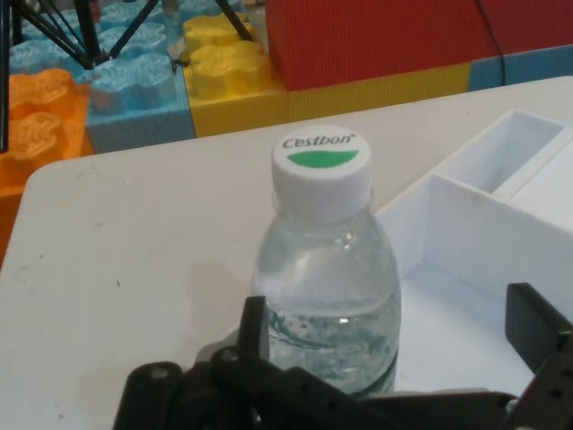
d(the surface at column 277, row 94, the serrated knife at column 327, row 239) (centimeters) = no serrated knife visible
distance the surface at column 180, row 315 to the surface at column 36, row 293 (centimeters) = 10.8
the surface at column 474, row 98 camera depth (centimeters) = 56.3
